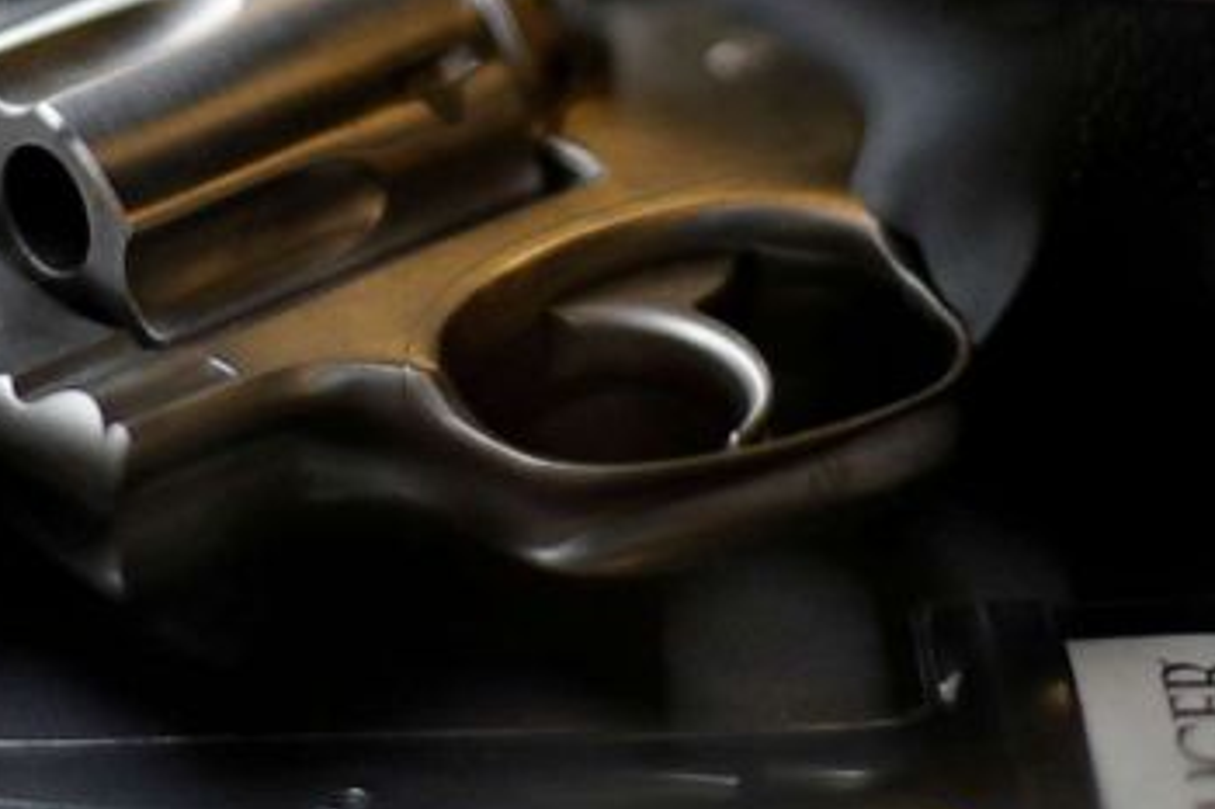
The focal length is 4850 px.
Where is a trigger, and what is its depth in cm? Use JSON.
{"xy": [668, 348], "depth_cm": 36.6}
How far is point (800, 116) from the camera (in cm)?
37.4
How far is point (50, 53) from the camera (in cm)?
36.0
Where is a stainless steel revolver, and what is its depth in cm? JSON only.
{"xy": [453, 296], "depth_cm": 35.8}
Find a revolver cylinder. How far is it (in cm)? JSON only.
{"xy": [255, 109], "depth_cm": 36.2}
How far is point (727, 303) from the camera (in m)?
0.370
